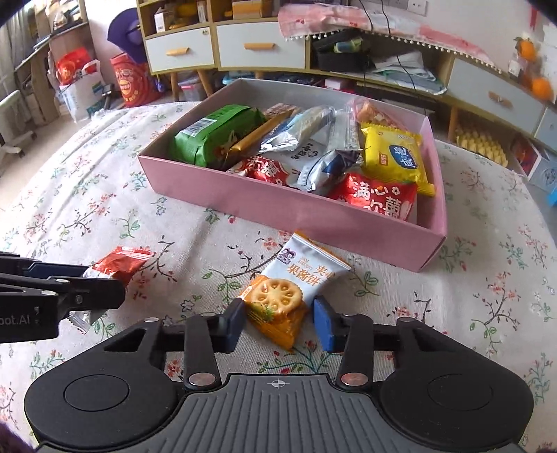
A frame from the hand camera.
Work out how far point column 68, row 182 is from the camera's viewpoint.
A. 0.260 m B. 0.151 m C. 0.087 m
A
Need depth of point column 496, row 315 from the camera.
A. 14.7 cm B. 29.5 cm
A
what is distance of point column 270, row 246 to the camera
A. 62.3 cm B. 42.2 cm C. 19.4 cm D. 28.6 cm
C
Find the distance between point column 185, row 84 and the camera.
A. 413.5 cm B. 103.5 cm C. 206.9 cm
B
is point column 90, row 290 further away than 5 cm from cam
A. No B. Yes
B
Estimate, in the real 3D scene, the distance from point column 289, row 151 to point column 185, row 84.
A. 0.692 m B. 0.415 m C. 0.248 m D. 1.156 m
D
